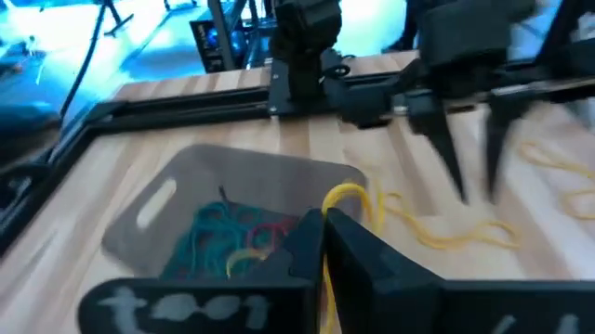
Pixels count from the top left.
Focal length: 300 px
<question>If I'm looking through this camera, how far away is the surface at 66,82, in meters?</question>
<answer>2.72</answer>
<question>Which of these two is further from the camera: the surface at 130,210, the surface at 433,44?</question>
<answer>surface at 130,210</answer>
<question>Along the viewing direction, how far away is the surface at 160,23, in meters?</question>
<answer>3.63</answer>
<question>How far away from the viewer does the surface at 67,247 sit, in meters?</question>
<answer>0.34</answer>
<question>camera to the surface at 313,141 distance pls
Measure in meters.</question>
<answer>0.43</answer>
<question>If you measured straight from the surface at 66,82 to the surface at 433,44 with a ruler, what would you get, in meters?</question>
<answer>3.45</answer>
